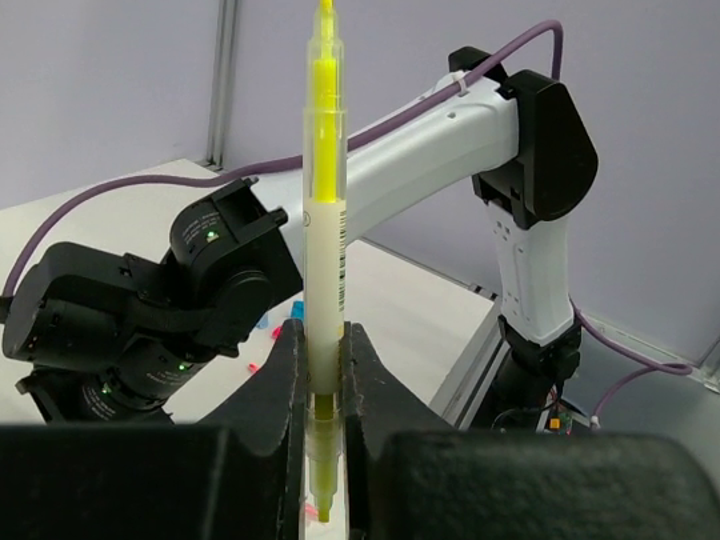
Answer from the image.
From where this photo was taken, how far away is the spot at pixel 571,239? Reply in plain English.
Relative to the camera, the spot at pixel 571,239 sits at a depth of 34.5 inches.
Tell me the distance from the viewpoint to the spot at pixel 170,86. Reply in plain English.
From where the picture was taken, the spot at pixel 170,86 is about 38.5 inches away.
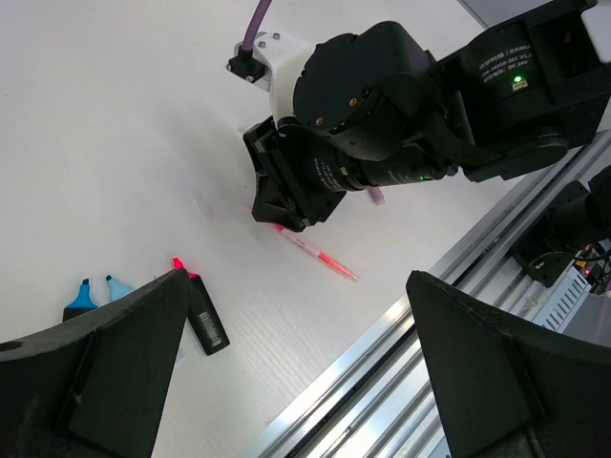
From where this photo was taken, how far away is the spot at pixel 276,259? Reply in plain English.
Relative to the camera, the spot at pixel 276,259 sits at a depth of 15.8 inches.
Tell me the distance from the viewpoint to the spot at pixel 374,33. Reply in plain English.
From where the picture was taken, the spot at pixel 374,33 is about 7.3 inches away.
